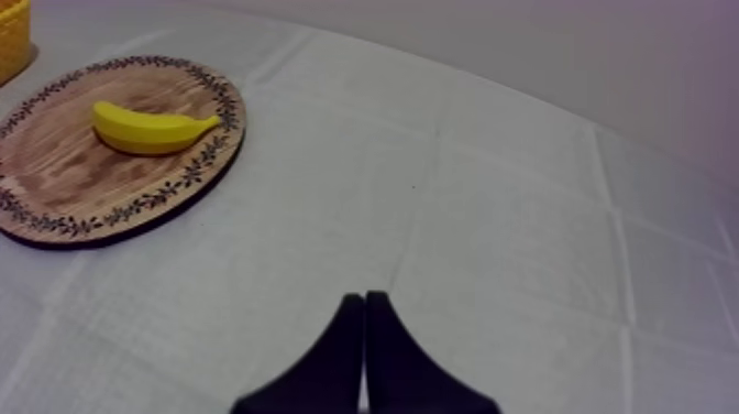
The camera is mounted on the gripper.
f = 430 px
Q1. Quick sanity check: the surface at column 509, row 374 more than 0.16 m out from the camera?
A1. yes

Q2. distance camera the surface at column 680, row 301
Answer in m.
A2. ~0.372 m

Q3. The surface at column 648, row 319 — depth? Answer in m.
A3. ~0.345 m

Q4. At what distance from the camera does the surface at column 282, row 109 appear? Answer in m.
A4. ~0.445 m

Q5. Which object, the surface at column 615, row 178 or the surface at column 394, row 177, has more distance to the camera?
A5. the surface at column 615, row 178

